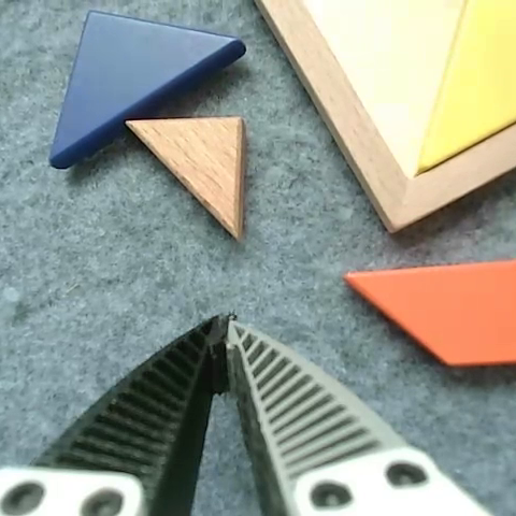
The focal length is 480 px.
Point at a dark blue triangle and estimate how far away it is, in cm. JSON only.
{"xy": [132, 63], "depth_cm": 13.8}
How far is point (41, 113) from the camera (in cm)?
15.2
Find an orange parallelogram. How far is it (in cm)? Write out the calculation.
Position in the image: (496, 312)
Endpoints: (470, 264), (475, 365)
Apparent size = sqrt((475 - 470)^2 + (365 - 264)^2) = 101 px
Real size ≈ 2.5 cm
Depth = focal length * real size / apparent size = 480 * 2.5 / 101 = 11.9 cm
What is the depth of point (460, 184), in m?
0.12
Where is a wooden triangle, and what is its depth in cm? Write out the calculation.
Position in the image: (202, 149)
Endpoints: (181, 182), (243, 123)
Apparent size = sqrt((243 - 181)^2 + (182 - 123)^2) = 86 px
Real size ≈ 2.4 cm
Depth = focal length * real size / apparent size = 480 * 2.4 / 86 = 13.4 cm
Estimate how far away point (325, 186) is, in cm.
13.8
